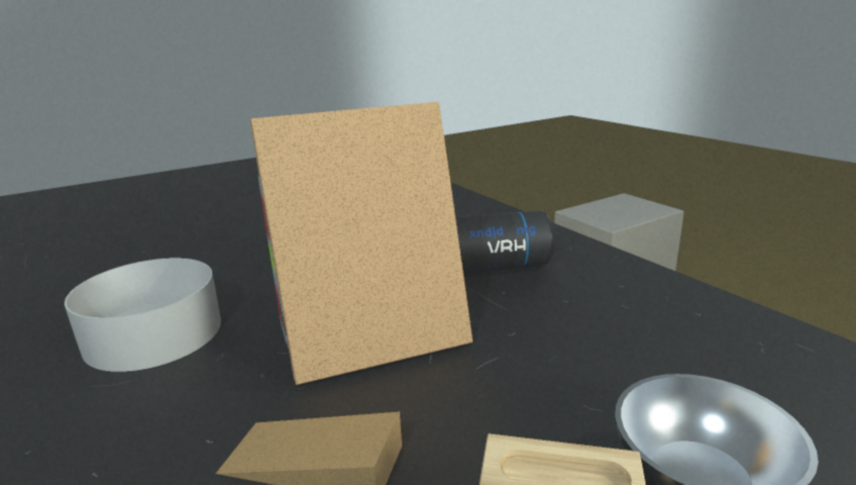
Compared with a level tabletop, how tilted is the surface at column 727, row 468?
~0 deg

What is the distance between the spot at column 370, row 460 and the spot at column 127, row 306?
~31.4 cm

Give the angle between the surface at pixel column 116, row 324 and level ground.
~90 deg

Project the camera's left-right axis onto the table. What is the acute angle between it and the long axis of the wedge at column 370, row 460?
~14 deg

